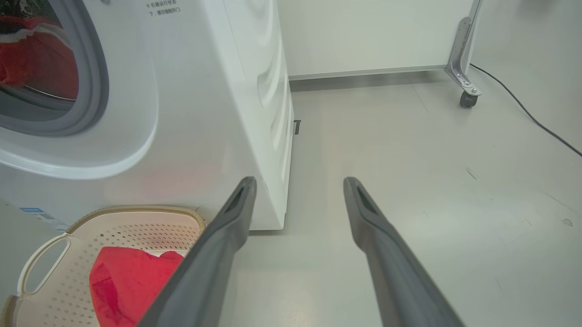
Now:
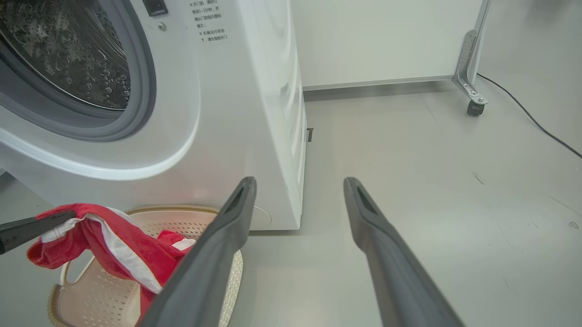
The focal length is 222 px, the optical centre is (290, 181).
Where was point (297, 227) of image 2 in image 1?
[281, 226]
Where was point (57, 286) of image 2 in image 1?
[13, 297]
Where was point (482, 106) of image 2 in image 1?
[475, 97]
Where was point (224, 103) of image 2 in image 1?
[186, 91]
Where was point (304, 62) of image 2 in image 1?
[291, 49]
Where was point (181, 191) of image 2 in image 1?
[149, 191]
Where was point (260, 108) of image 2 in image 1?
[229, 97]
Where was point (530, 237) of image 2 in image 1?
[524, 236]
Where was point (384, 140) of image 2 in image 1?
[375, 132]
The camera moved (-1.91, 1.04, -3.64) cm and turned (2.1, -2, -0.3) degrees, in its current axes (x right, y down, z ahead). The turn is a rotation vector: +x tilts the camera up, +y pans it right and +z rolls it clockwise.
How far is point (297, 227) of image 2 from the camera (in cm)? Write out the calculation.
Match in image 1: (281, 226)
Lens distortion: small
Corrected for the turn = (281, 226) rotated by (-2.1, 2, 0.3) degrees = (288, 234)
Shift in x = 288 - 297 = -9 px, too small to triangulate
Depth ~ 48.4 cm
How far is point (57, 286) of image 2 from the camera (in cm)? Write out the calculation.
Match in image 1: (13, 297)
Lens distortion: too large to triangulate
Depth ~ 33.7 cm
